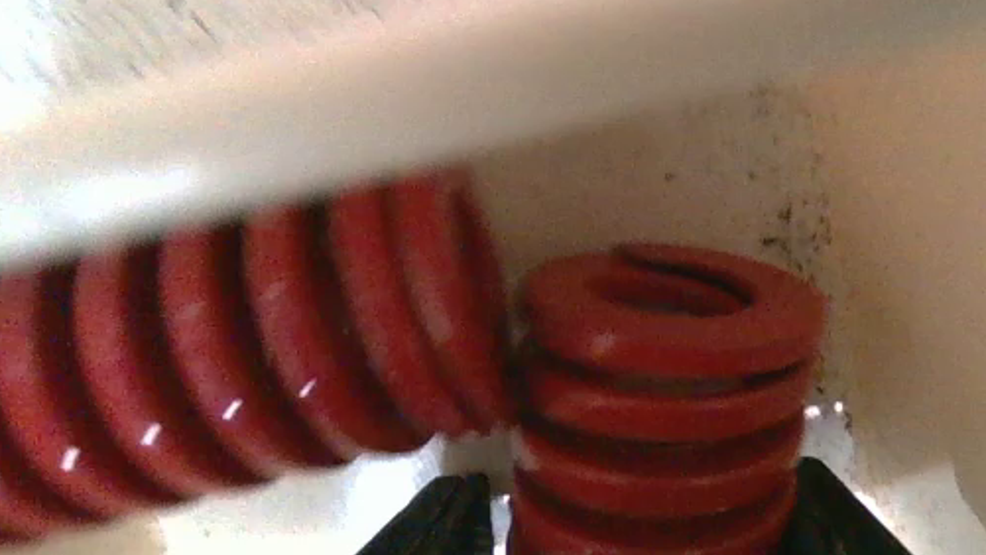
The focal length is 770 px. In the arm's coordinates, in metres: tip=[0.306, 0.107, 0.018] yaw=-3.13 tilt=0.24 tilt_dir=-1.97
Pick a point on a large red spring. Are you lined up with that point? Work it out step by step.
Large red spring: at (672, 357)
Where the gripper would land: (609, 500)
Gap right in the picture ≈ 0.004 m
Gap up in the picture ≈ 0.028 m
Picture right, in the arm's axes = (cos(yaw), sin(yaw)) = (cos(-3.13), sin(-3.13)) = (-1.000, -0.012)
Picture up, in the arm's axes = (-sin(yaw), cos(yaw)) = (0.012, -1.000)
Move = gap right × picture right + gap up × picture up = 0.004 × (-1.000, -0.012) + 0.028 × (0.012, -1.000) = (-0.004, -0.028) m
Goal = tip + move = (0.306, 0.107) + (-0.004, -0.028) = (0.302, 0.079) m
Length of the move = √((-0.004)² + (-0.028)²) = 0.028 m
Lined up (within 0.02 m)? 0.028 ≥ 0.02, so no
